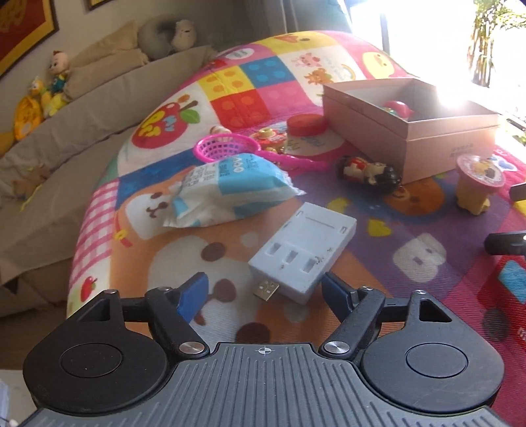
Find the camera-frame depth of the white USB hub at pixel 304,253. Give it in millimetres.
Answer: 153 mm
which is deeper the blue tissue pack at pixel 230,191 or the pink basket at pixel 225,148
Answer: the pink basket
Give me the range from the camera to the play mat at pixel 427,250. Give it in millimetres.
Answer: 164 mm
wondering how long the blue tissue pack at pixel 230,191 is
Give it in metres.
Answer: 0.108 m
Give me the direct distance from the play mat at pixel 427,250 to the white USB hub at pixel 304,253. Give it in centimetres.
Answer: 10.6 cm
